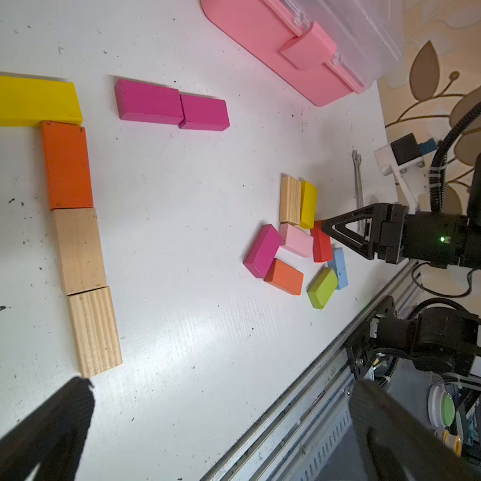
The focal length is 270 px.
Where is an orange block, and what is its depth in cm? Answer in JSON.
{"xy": [67, 164], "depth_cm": 20.2}
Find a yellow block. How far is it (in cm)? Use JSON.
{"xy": [32, 100], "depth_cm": 19.1}
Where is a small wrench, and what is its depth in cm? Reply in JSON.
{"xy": [358, 184], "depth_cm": 50.9}
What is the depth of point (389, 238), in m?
0.332
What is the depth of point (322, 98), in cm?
42.6
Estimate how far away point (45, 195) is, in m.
0.204
